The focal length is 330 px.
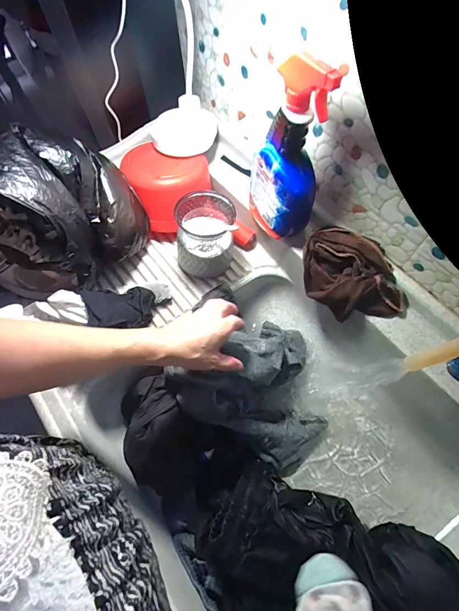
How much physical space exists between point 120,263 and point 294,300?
35.4 centimetres

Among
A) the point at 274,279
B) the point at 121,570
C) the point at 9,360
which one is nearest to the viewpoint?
the point at 121,570

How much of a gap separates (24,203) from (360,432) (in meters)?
0.661

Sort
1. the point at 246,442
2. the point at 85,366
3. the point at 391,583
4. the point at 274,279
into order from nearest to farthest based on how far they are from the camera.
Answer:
the point at 85,366 → the point at 391,583 → the point at 246,442 → the point at 274,279

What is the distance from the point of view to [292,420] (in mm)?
614

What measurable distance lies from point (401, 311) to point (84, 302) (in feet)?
1.606

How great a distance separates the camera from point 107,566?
0.211 m

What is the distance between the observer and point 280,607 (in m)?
0.431

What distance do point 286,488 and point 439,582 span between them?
22.9 cm

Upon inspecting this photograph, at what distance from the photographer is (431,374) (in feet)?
1.596

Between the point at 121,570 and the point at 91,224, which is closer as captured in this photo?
the point at 121,570

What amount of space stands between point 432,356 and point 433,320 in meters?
0.126

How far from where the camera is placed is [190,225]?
60.6 centimetres

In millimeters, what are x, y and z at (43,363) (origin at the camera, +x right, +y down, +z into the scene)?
(-191, 59, 335)

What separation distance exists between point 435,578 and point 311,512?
0.190 m

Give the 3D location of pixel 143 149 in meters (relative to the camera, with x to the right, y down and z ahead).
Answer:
(-0.167, -0.304, 0.635)

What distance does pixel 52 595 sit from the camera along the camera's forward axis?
0.544 feet

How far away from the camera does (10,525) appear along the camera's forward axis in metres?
0.166

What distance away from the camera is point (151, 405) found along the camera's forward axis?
55.6 cm

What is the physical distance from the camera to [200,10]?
538mm

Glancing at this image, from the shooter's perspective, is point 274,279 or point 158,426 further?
point 274,279

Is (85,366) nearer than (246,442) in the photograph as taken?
Yes

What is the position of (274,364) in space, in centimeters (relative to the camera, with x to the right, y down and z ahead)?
(7.7, 10.1, 56.2)
